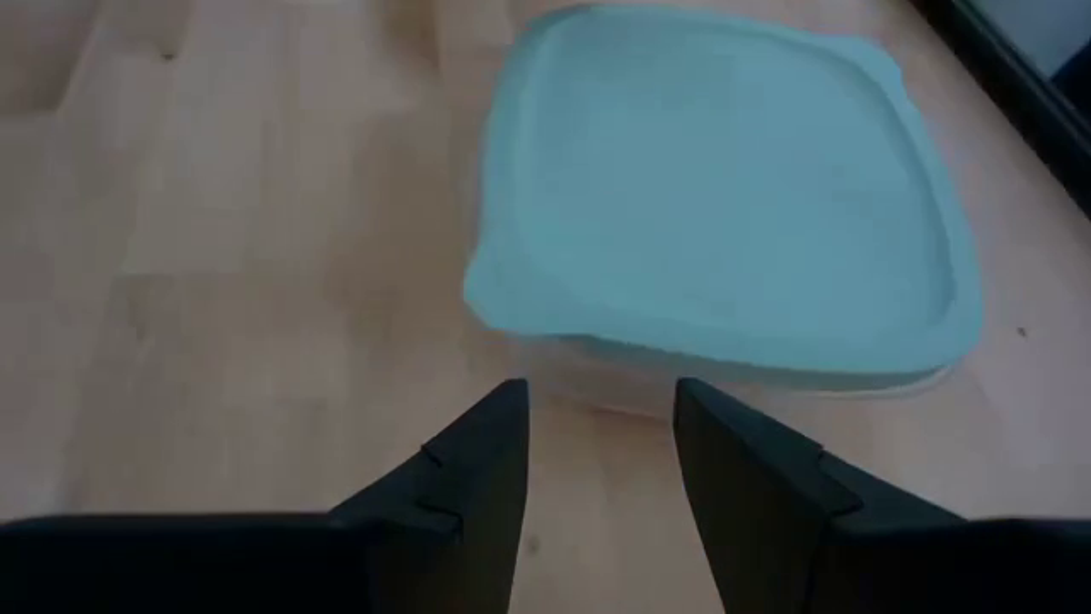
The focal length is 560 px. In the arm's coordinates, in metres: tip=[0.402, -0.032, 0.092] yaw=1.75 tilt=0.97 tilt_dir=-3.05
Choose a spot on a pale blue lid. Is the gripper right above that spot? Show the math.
Pale blue lid: at (725, 222)
Where the gripper would land: (546, 519)
Error right in the picture ≈ 0.044 m
Error up in the picture ≈ 0.070 m
Picture right, in the arm's axes = (cos(yaw), sin(yaw)) = (cos(1.75), sin(1.75)) = (-0.178, 0.984)
Picture up, in the arm's axes = (-sin(yaw), cos(yaw)) = (-0.984, -0.178)
Move = error right × picture right + error up × picture up = 0.044 × (-0.178, 0.984) + 0.070 × (-0.984, -0.178) = (-0.077, 0.031) m
Goal = tip + move = (0.402, -0.032) + (-0.077, 0.031) = (0.325, -0.001) m
Length of the move = √((-0.077)² + 0.031²) = 0.083 m
Lined up (within 0.02 m)? 0.083 ≥ 0.02, so no
